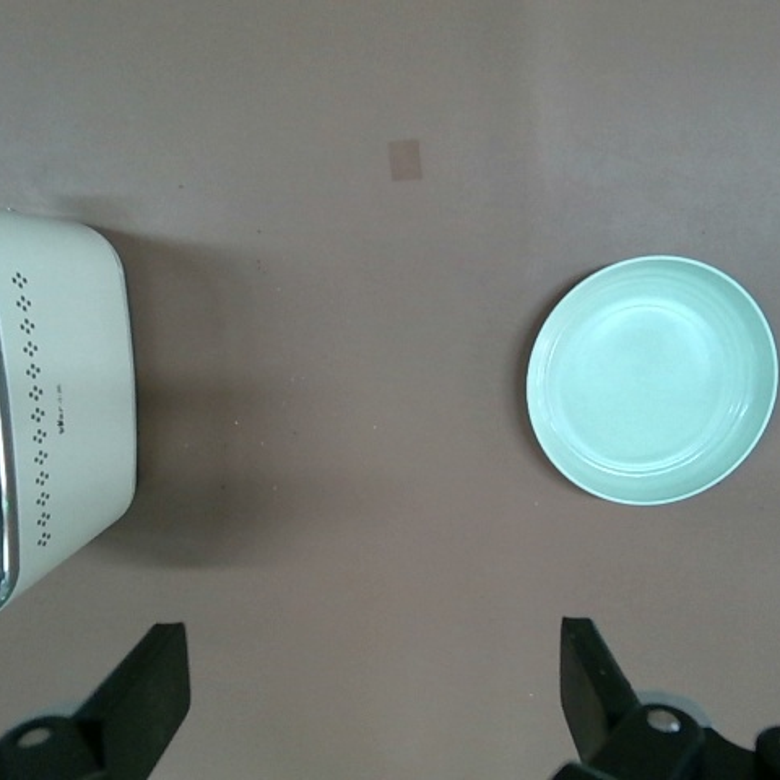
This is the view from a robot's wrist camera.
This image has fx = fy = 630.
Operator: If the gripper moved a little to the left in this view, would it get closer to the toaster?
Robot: yes
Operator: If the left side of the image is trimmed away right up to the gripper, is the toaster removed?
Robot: yes
